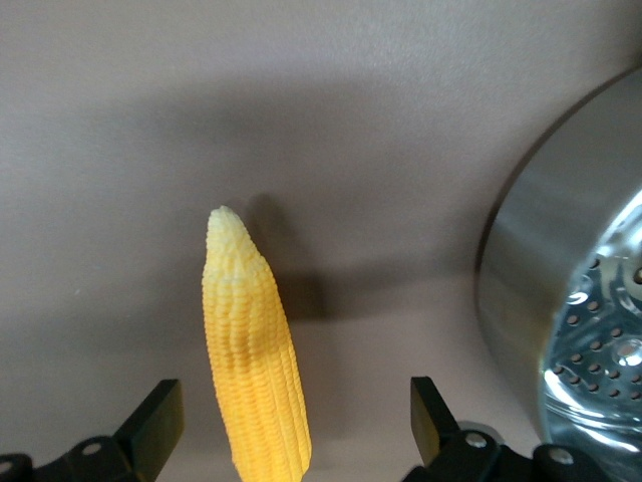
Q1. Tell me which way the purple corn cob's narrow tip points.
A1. The corn is yellow; its tip points up.

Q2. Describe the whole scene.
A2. A yellow ear of corn lies on a plain greyish surface, casting soft shadows. To its right is part of a shiny round metal container with a perforated bottom. Two dark gripper fingers reach in from the lower edge of the view.

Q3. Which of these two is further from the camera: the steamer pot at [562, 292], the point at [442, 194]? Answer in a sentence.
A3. Between the steamer pot at [562, 292] and the point at [442, 194], the more distant from the lens is the point at [442, 194].

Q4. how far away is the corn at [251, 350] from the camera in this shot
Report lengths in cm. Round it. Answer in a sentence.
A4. The distance between the camera and the corn at [251, 350] comes out to 19 centimeters.

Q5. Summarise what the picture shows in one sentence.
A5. A robot gripper is positioned over a husked corn cob beside a shiny metal vessel with holes in it.

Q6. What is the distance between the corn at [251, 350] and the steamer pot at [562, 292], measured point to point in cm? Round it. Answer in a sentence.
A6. Going straight from the corn at [251, 350] to the steamer pot at [562, 292] covers 14 centimeters.

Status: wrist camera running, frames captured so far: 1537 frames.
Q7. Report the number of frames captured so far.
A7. 1537 frames

